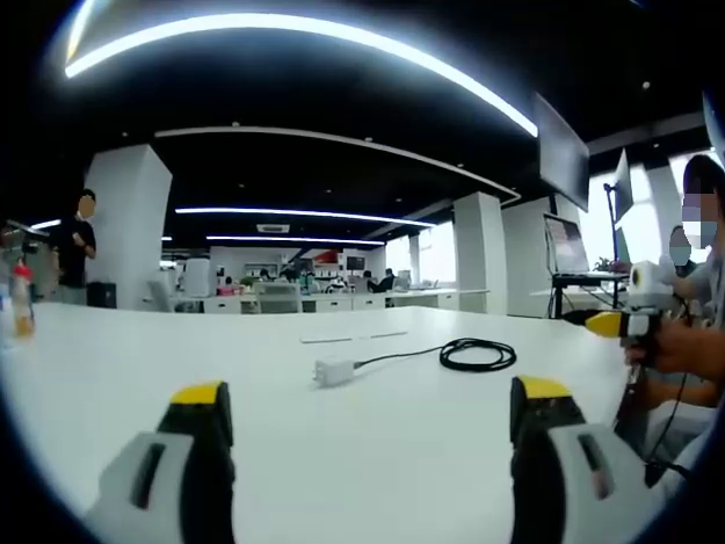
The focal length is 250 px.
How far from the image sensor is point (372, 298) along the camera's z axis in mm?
2958

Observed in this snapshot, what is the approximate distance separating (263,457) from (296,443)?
3.5 centimetres

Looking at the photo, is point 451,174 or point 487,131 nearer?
point 487,131

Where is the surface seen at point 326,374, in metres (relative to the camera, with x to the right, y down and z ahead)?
(-0.050, 0.140, 0.313)

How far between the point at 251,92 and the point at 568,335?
297.7 centimetres

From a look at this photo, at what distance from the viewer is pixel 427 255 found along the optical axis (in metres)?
6.26

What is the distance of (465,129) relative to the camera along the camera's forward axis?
264.0cm

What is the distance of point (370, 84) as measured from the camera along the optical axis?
1.96 meters

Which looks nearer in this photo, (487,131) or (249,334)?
(249,334)

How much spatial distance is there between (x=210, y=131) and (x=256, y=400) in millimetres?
3167

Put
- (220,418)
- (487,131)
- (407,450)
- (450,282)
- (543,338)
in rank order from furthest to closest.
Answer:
(450,282) → (487,131) → (543,338) → (407,450) → (220,418)

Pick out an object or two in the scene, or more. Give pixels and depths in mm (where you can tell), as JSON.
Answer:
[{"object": "white table", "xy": [142, 353]}, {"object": "stand", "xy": [558, 280], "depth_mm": 692}, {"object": "loose coil", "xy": [479, 354], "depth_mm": 416}, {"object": "bottle", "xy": [23, 302]}, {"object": "small white charger adapter", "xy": [335, 371], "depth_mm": 319}]

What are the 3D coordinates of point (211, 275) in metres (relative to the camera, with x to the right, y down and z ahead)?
(-1.654, 0.041, 2.311)

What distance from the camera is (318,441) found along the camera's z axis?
7.10 inches

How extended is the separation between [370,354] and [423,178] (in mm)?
4254

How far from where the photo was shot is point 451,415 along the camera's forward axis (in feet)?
0.70

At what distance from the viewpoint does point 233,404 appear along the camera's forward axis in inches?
9.14

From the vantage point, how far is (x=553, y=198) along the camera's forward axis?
0.79 m
